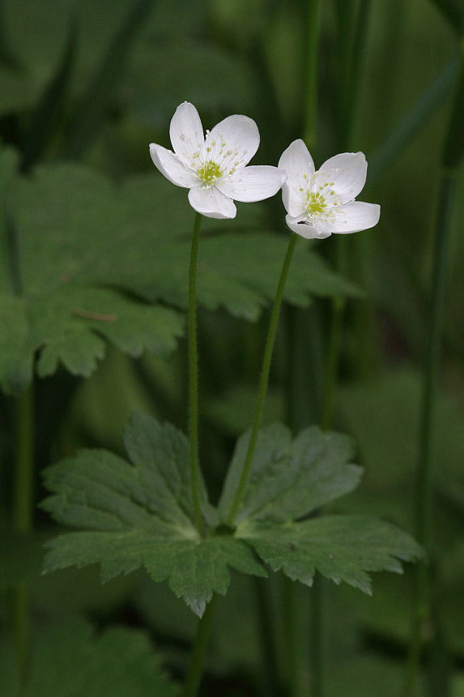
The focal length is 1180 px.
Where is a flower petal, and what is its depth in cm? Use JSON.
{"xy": [295, 176], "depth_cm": 23.9}
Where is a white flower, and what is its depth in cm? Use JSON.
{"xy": [214, 163], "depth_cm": 23.8}
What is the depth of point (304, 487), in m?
0.272
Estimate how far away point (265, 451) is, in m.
0.276
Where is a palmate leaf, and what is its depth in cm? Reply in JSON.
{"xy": [266, 515], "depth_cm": 26.7}
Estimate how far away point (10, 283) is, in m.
0.332
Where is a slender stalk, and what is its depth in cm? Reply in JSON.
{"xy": [193, 374], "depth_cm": 24.3}
